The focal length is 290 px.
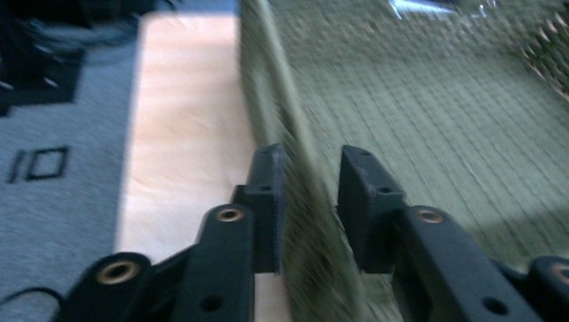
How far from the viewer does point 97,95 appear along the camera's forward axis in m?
1.06

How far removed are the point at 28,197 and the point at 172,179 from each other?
86.4 cm

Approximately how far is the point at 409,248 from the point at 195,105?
0.832 ft

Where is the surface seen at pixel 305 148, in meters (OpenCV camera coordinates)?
(0.009, -0.005, 0.116)

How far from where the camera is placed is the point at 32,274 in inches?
27.72

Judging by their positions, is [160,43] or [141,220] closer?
[141,220]

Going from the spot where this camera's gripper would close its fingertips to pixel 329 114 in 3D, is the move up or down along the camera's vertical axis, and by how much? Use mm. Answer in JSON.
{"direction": "up", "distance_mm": 50}

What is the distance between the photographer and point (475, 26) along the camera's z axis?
31.8cm

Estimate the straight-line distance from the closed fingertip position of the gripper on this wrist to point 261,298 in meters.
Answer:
0.11

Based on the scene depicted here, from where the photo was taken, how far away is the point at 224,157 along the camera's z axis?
248 mm

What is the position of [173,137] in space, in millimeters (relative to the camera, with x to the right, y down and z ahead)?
(-96, -20, 255)

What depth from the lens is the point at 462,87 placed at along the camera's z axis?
323 mm

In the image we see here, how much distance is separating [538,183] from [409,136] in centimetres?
12.1

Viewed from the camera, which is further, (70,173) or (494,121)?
(70,173)

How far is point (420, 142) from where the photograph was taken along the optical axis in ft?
0.89

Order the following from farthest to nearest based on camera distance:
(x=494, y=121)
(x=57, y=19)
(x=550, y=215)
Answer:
(x=57, y=19) → (x=494, y=121) → (x=550, y=215)

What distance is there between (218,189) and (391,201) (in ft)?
0.57

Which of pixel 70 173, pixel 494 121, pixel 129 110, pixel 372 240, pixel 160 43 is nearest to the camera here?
pixel 372 240

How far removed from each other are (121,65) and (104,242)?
74.3cm

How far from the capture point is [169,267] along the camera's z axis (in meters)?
0.06

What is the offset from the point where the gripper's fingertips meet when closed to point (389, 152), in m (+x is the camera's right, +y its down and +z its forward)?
(0.085, -0.014, 0.148)

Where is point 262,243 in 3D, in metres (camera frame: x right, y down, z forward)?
(-0.006, 0.023, 0.080)

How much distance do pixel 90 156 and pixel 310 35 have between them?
89.8cm

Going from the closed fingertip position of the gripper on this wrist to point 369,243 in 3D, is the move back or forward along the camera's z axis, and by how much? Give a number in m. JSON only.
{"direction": "back", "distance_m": 0.032}

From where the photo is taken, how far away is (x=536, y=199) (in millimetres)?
251

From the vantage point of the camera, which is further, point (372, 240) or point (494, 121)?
point (494, 121)

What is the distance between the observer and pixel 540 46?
346mm
